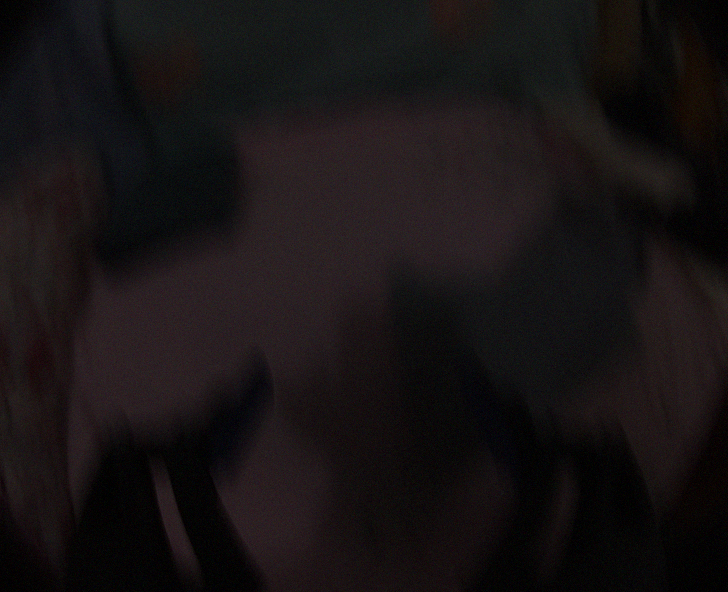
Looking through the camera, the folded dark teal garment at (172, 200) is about 10.8 inches away.
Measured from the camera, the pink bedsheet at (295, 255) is 11.6 inches away.
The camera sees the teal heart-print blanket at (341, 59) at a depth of 15.7 inches.
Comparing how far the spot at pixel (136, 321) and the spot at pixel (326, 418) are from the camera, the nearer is the spot at pixel (326, 418).
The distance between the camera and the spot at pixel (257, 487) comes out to 6.4 inches.
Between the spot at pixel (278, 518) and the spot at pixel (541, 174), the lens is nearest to the spot at pixel (278, 518).
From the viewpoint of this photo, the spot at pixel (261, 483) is 6.5 inches away.
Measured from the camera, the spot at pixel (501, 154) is 16.4 inches away.
